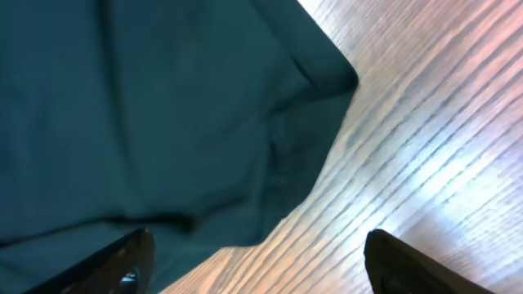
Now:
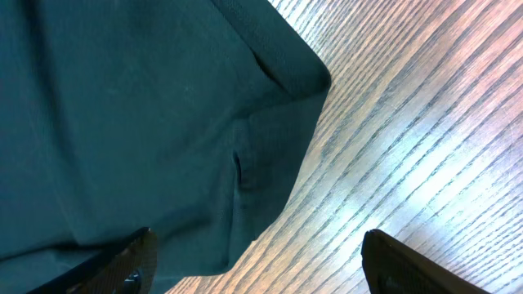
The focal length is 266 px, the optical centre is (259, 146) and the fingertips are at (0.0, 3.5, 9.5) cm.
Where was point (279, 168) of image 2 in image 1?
[309, 156]
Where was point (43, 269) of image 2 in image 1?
[96, 239]
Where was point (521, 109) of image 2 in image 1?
out of view
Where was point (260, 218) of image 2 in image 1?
[289, 199]
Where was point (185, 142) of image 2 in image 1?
[228, 131]
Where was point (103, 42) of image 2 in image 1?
[162, 42]
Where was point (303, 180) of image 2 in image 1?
[329, 167]
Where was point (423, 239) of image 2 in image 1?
[434, 222]
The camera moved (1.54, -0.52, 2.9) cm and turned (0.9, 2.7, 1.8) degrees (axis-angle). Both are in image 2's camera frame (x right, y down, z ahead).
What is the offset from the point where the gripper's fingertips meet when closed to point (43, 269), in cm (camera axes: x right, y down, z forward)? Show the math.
Same point in image 1: (96, 239)
Lens distortion: small
Without the rotation = (96, 239) rotated by (-0.9, -2.7, -1.8) degrees = (80, 252)
Shift in x = 80 − 43 = 37 px
Pixels from centre = 80 − 259 = -179 px
Depth = (focal length × move right − pixels from centre × move ahead) / shift = (266 × 1.54 − (-179) × 2.9) / 37 = (409.64 − (-519.1)) / 37 = 928.74 / 37 = 25.1 cm
Right of the camera ≈ -20.6 cm
Down from the camera ≈ 11.9 cm
From the fingertips = (right, down, depth) − fingertips = (-20.6, 11.9, 25.1) − (0.0, 3.5, 9.5) = (-20.6, 8.4, 15.6) cm
Between the fingers? no
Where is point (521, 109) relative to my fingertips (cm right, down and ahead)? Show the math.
Same point in image 1: out of view, so can't triangulate
Depth by eye ≈ 14.5 cm
Right of the camera ≈ 14.5 cm
Down from the camera ≈ -2.0 cm
From the fingertips = (right, down, depth) − fingertips = (14.5, -2.0, 14.5) − (0.0, 3.5, 9.5) = (14.5, -5.5, 5.0) cm
Between the fingers? no
